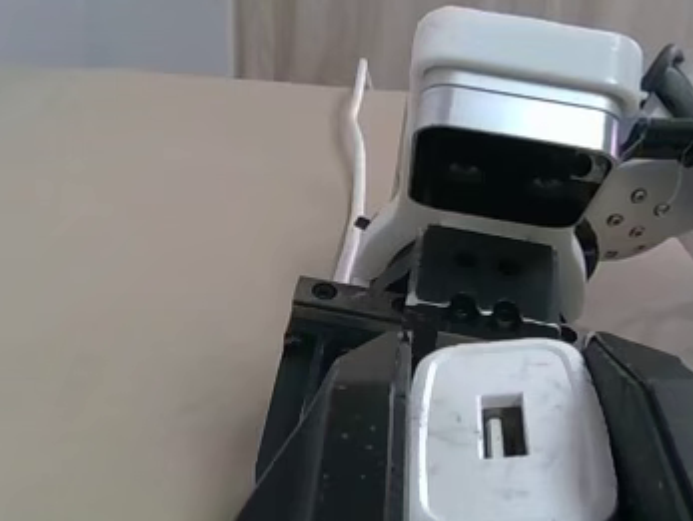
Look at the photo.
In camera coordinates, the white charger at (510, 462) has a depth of 0.078 m.
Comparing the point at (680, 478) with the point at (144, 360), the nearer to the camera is the point at (680, 478).
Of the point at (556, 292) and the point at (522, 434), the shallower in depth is the point at (522, 434).
